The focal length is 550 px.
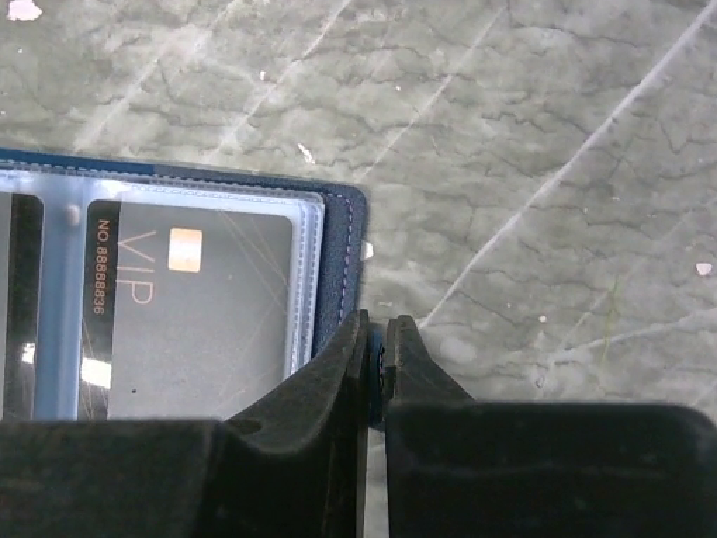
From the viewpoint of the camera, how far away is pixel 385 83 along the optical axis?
0.495 ft

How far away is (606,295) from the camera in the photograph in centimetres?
15.1

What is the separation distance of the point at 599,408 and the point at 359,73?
0.440 feet

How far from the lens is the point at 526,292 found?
15.3 centimetres

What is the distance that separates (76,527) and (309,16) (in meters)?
0.146

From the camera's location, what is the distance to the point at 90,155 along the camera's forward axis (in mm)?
158

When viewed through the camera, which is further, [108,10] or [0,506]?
[108,10]

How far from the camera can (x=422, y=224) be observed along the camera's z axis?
0.503 ft

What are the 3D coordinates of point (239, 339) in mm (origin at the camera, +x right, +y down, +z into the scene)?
(-32, 19, 154)

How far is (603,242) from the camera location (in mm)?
150

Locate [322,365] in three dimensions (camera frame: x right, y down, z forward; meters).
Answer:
(-0.007, 0.019, 0.107)

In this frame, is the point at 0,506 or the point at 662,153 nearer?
the point at 0,506

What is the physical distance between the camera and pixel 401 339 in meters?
0.122

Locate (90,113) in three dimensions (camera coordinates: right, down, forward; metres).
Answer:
(-0.074, -0.043, 0.157)

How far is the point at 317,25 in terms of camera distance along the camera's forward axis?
151mm

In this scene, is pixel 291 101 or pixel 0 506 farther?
pixel 291 101

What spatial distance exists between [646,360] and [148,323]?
139 mm

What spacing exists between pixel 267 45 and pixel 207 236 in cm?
5.5

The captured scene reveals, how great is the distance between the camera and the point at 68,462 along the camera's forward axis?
0.110 ft

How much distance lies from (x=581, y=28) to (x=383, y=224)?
0.077 metres

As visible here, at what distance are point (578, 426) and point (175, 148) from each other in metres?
0.146
